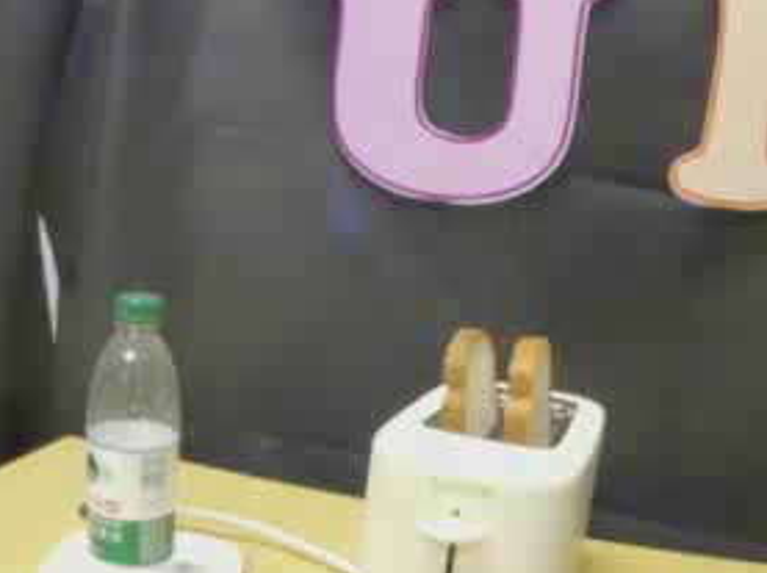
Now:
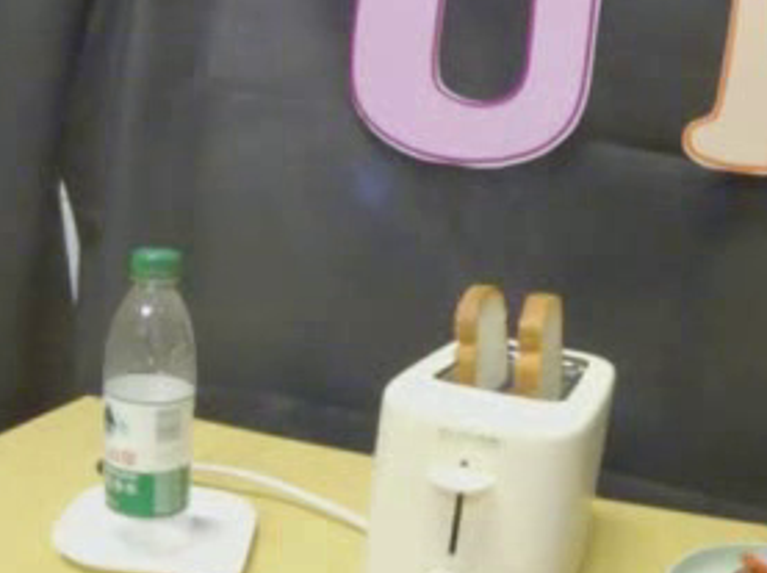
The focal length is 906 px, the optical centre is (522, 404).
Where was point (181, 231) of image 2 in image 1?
[163, 272]
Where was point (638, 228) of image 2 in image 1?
[624, 265]
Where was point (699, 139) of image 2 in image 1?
[685, 175]
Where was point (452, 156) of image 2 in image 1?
[437, 193]
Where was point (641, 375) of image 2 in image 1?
[630, 414]
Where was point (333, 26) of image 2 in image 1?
[316, 60]
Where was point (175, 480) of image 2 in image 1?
[160, 527]
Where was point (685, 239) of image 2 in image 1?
[672, 276]
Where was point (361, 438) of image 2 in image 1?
[349, 482]
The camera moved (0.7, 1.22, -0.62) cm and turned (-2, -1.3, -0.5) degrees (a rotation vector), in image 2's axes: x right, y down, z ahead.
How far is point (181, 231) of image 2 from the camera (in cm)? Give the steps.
In image 1: (163, 272)
Lens distortion: too large to triangulate
Estimated depth ~ 97.3 cm
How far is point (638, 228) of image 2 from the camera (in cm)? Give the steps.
In image 1: (624, 265)
Lens distortion: too large to triangulate
Estimated depth ~ 88.6 cm
